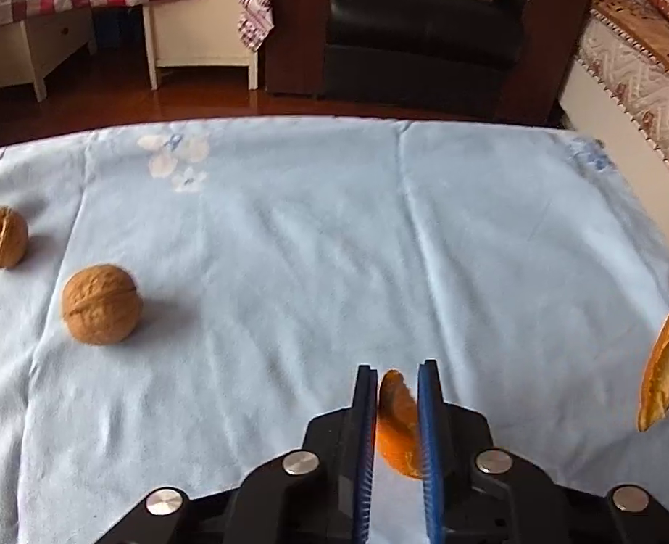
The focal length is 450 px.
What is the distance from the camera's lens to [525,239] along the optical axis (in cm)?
24.7

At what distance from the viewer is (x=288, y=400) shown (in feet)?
0.589

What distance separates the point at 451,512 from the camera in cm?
6.7

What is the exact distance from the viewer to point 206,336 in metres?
0.197

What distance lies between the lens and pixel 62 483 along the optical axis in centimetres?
14.5

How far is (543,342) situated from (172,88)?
1.479 m

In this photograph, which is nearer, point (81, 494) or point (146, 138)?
point (81, 494)

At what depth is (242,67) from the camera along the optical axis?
1.448 metres

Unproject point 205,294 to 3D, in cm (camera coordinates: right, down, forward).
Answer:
(-6.3, 1.1, 21.2)

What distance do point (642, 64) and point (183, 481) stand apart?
1.134 m

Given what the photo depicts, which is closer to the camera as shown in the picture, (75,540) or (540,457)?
(75,540)

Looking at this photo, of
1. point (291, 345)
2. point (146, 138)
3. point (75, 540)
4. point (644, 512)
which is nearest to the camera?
point (644, 512)

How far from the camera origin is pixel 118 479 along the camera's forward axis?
150 millimetres

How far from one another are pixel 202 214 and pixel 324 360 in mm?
114

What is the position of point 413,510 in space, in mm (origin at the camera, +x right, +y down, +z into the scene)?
(27, 90, 150)

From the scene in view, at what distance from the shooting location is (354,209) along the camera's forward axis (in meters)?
0.256

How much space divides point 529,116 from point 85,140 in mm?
1315

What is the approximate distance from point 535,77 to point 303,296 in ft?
4.118

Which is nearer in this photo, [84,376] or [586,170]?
[84,376]

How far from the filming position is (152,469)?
0.155m

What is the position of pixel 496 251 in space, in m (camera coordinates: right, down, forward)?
(0.092, -0.012, 0.241)

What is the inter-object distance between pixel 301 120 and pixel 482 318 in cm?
17.9

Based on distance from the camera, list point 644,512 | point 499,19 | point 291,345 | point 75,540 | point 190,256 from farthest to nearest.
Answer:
point 499,19 > point 190,256 > point 291,345 > point 75,540 > point 644,512
